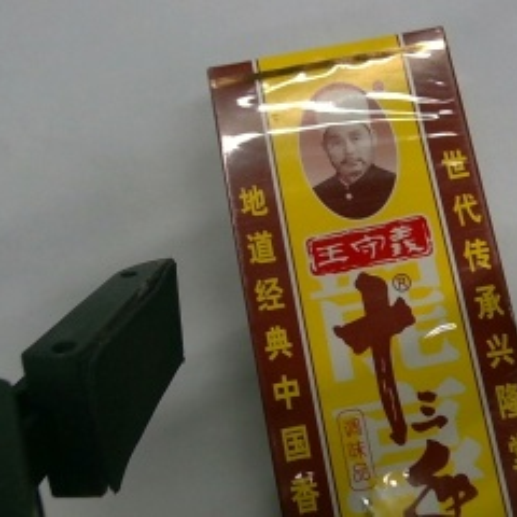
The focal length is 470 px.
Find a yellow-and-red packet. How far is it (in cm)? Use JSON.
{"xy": [403, 427], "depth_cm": 10.2}
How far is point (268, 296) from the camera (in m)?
0.11
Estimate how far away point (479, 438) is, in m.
0.10
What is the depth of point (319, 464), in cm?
10.2
